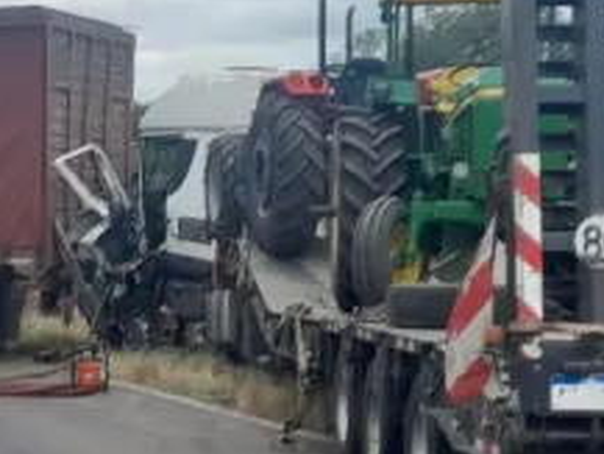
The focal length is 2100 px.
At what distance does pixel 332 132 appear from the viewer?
1549 centimetres

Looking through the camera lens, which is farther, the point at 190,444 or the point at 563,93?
the point at 190,444

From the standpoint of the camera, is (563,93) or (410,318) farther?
(410,318)

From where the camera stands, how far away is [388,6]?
50.3 feet

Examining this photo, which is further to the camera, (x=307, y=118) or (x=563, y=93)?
(x=307, y=118)

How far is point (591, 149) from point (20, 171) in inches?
608

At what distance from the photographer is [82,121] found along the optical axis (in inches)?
981

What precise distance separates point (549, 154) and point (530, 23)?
0.59m

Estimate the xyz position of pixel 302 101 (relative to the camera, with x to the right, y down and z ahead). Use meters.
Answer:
(0.00, -0.94, 15.83)

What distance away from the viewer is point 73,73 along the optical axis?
24669mm

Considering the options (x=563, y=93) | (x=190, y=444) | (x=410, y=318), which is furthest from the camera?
(x=190, y=444)

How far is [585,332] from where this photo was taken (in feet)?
28.9

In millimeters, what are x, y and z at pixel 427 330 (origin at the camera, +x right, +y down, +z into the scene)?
(683, 563, 11475)

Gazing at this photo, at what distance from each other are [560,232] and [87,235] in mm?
15720

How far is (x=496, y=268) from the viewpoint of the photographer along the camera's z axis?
9349mm

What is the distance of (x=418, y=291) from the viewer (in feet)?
38.1

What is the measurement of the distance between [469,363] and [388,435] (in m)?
2.61

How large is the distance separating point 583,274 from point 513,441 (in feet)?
2.59

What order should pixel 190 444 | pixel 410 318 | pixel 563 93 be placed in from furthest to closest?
pixel 190 444 → pixel 410 318 → pixel 563 93

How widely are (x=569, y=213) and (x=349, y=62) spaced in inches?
269

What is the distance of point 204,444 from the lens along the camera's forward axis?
50.4 ft

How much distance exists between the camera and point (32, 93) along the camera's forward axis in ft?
78.1

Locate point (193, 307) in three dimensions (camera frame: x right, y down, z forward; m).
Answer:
(-1.20, 0.89, 23.16)
